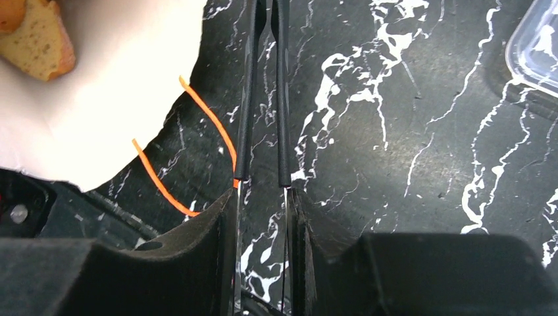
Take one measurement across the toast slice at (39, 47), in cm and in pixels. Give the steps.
True size ~ 5.8 cm
Endpoints: (23, 70), (61, 19)
Apparent size = sqrt((61 - 23)**2 + (70 - 19)**2) = 64 px
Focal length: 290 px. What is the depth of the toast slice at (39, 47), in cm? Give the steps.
Distance from the camera = focal length * true size / apparent size = 290 * 5.8 / 64 = 26.3 cm
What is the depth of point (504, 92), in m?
0.209
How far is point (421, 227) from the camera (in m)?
0.215
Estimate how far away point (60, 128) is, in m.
0.254
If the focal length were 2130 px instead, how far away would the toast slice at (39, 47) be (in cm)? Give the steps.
Distance from the camera = focal length * true size / apparent size = 2130 * 5.8 / 64 = 193.0 cm
